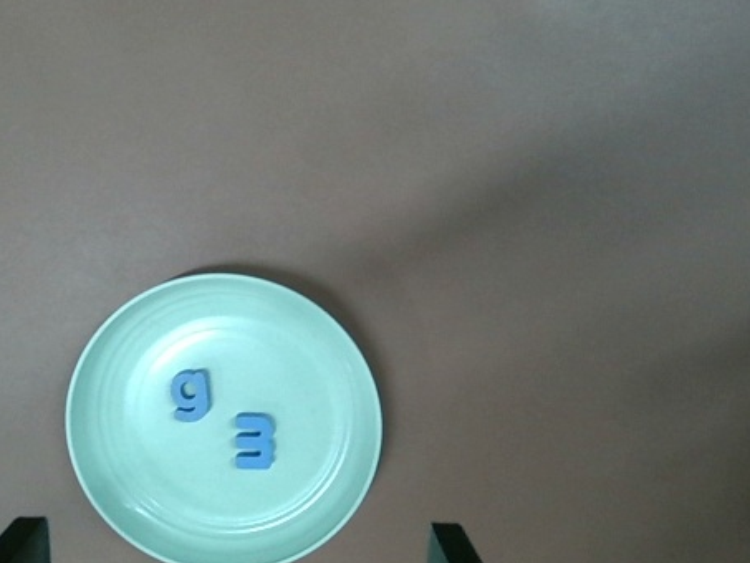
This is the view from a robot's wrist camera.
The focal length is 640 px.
the green plate seen at (227, 421) width (real):
20.0cm
the green plate seen at (227, 421) camera distance:
42.7cm
